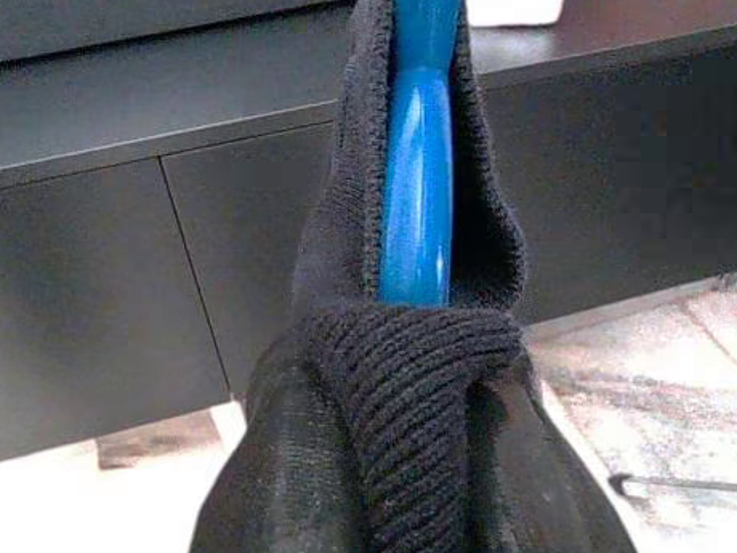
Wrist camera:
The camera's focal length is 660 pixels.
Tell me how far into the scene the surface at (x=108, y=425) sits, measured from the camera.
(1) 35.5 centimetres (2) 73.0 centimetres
2
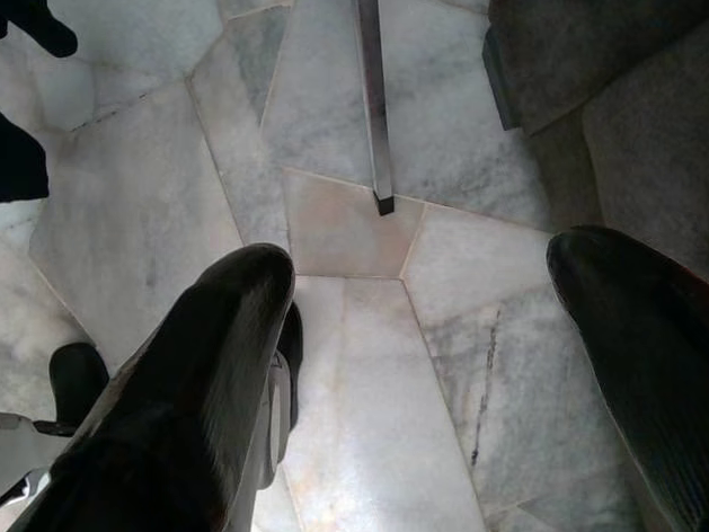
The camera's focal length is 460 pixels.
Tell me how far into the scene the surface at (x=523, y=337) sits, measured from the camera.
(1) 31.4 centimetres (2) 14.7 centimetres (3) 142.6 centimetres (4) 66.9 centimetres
4
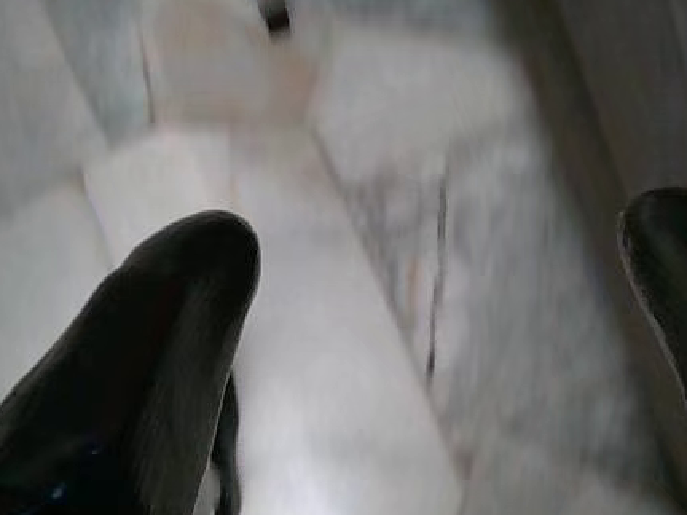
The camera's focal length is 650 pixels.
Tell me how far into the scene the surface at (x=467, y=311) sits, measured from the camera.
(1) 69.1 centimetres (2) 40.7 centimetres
1
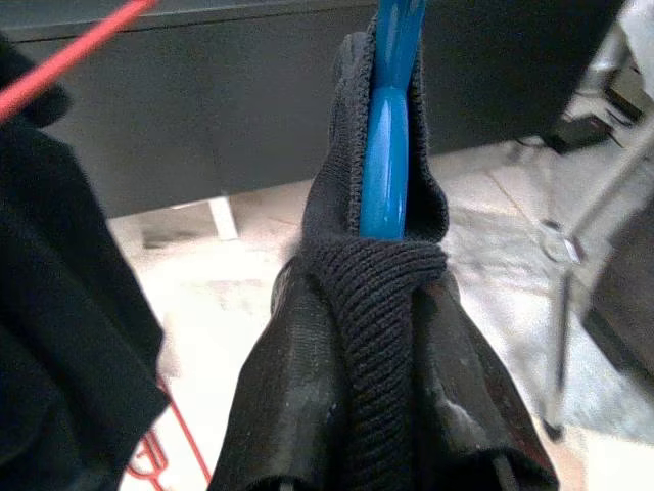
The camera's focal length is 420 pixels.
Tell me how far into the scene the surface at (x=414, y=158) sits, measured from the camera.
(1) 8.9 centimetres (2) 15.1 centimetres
1
